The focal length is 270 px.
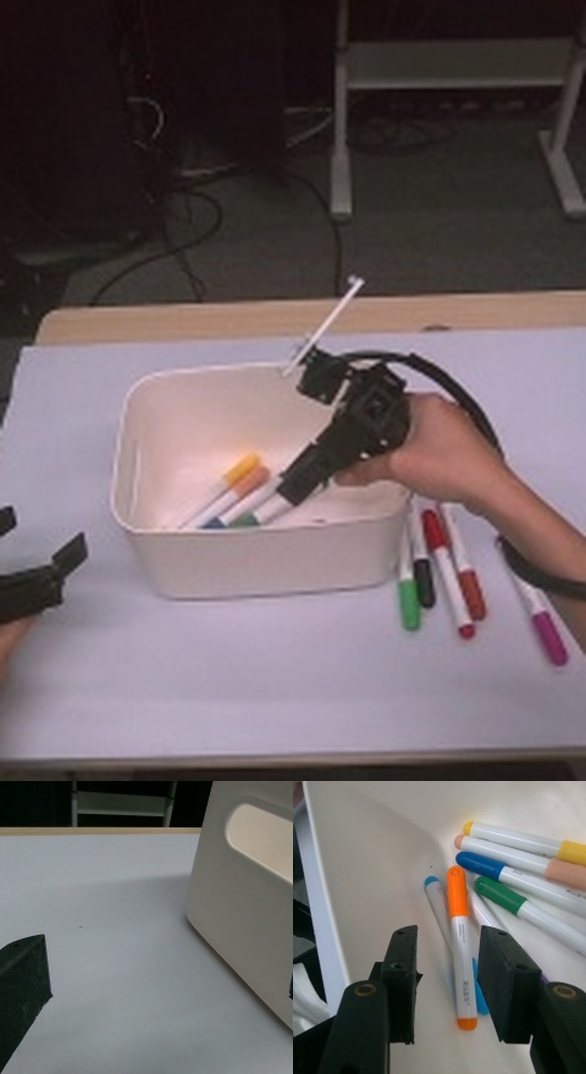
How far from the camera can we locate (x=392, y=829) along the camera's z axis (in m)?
0.214

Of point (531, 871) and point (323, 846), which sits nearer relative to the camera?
point (323, 846)

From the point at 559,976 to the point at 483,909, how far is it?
8.0 centimetres

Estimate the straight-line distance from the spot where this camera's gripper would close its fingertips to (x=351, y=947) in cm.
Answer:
4.2

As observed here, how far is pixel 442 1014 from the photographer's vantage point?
0.653 ft

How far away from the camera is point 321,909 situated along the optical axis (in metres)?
0.308

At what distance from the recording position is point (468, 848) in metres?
0.246

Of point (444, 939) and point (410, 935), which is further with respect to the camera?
point (444, 939)

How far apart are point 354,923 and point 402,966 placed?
0.065 m

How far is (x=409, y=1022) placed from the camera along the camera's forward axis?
78 mm

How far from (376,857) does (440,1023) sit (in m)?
0.129

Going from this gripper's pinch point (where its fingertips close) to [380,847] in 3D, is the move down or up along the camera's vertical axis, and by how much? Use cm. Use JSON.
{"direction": "up", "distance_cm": 6.7}

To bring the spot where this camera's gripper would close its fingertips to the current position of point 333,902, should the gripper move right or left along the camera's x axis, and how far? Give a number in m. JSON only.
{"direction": "left", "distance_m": 0.051}

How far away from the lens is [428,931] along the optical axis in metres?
0.223

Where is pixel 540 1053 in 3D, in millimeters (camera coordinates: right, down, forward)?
(27, 34, 72)

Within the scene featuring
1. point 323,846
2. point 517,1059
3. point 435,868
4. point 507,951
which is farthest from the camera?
point 435,868

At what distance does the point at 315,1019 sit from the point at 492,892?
11.88 inches

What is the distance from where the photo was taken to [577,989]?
7.2 cm

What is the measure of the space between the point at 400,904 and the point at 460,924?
0.056m

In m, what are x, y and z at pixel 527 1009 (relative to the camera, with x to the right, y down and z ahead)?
(0.025, 0.024, 0.077)

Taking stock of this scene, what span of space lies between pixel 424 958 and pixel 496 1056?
0.308ft

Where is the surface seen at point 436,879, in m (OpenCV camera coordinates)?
(-0.003, -0.045, 0.248)

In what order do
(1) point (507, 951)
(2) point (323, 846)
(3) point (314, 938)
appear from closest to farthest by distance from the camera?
(1) point (507, 951) < (2) point (323, 846) < (3) point (314, 938)

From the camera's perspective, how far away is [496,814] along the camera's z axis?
25.1cm

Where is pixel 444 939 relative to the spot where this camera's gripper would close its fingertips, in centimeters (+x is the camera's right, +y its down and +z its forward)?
(0.3, 0.3, 11.7)

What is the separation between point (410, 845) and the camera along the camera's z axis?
23.4 centimetres

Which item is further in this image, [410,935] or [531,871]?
[531,871]
